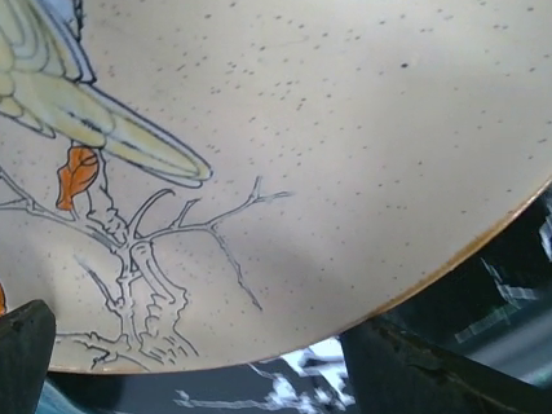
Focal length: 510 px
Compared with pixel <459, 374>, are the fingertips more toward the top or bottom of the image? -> The fingertips are nearer the top of the image than pixel <459, 374>.
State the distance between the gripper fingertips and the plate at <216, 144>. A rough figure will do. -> I estimate 60 millimeters.
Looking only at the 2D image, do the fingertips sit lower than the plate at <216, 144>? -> Yes.
